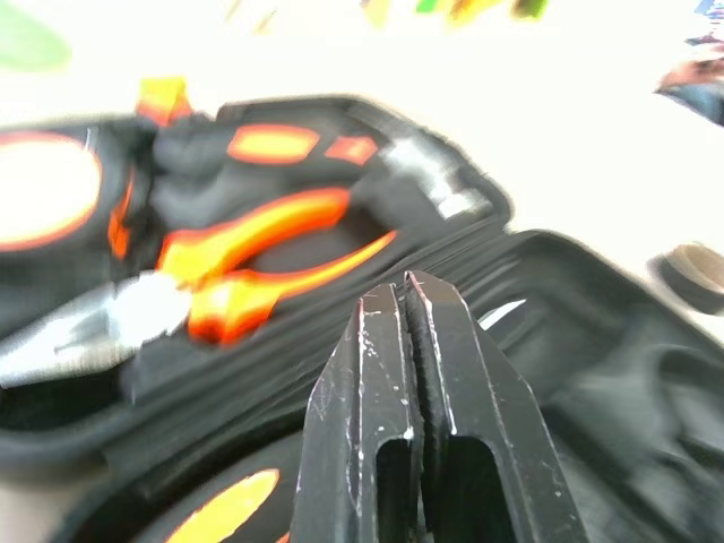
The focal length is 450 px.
**Question:** Let me check the distance from the pliers at (263, 227) to the surface at (83, 206).
**Answer:** 6.7 cm

**Question:** The pliers at (263, 227): less than 31 cm from camera? True or false?
**Answer:** true

**Question:** Depth of the surface at (654, 431) from the viewer?
**Answer:** 16.3 cm

